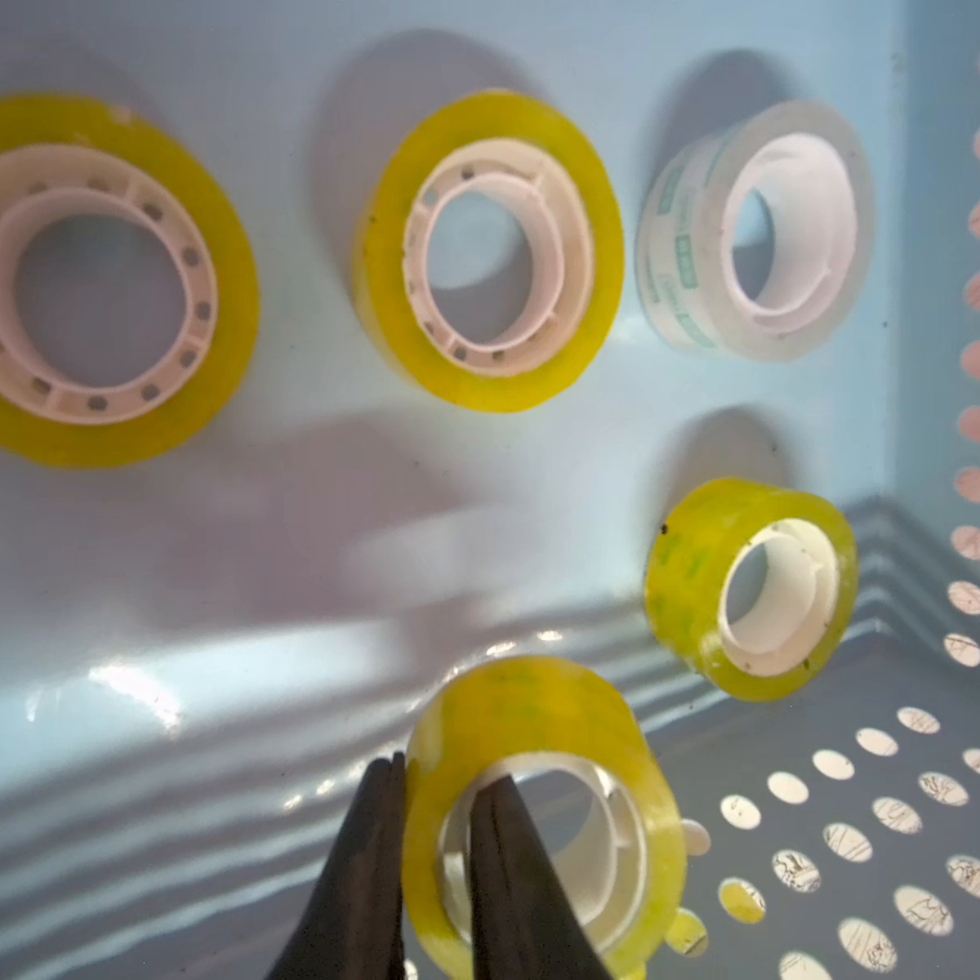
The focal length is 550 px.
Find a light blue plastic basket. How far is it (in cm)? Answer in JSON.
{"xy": [45, 696], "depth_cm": 10.3}
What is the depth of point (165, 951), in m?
0.12
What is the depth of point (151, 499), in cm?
10.1
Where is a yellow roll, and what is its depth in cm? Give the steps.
Location: (758, 655)
Edge pixels: (728, 692), (770, 487)
Size in the image = sqrt((770 - 728)**2 + (692 - 487)**2) = 209 px
Physical size ~ 4.6 cm
Distance from the camera = focal length * physical size / size in the image = 550 * 4.6 / 209 = 12.1 cm
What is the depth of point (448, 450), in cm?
11.5
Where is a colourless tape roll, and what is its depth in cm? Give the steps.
Location: (790, 158)
Edge pixels: (644, 211), (872, 243)
Size in the image = sqrt((872 - 644)**2 + (243 - 211)**2) = 230 px
Physical size ~ 4.8 cm
Distance from the camera = focal length * physical size / size in the image = 550 * 4.8 / 230 = 11.5 cm
